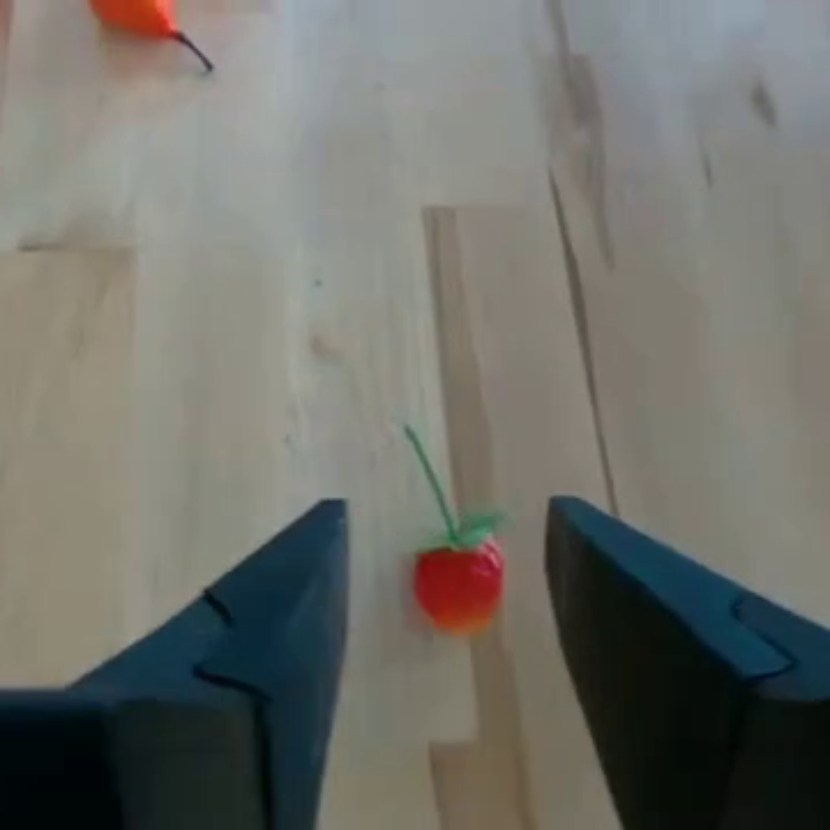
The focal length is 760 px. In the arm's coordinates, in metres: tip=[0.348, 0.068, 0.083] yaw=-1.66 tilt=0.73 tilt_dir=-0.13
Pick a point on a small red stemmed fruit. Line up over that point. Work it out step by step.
Small red stemmed fruit: pixel (457, 584)
Going straight down, the gripper lands at: (419, 608)
Error right in the image ≈ 0.010 m
Error up in the image ≈ 0.005 m
Image right, in the arm's axes = (cos(yaw), sin(yaw)) = (cos(-1.66), sin(-1.66)) = (-0.089, -0.996)
Image up, in the arm's axes = (-sin(yaw), cos(yaw)) = (0.996, -0.089)
Move = error right × image right + error up × image up = 0.010 × (-0.089, -0.996) + 0.005 × (0.996, -0.089) = (0.004, -0.010) m
Goal = tip + move = (0.348, 0.068) + (0.004, -0.010) = (0.352, 0.058) m
Length of the move = √(0.004² + (-0.010)²) = 0.011 m
Lined up before the move (within 0.02 m)? 0.011 < 0.02, so yes
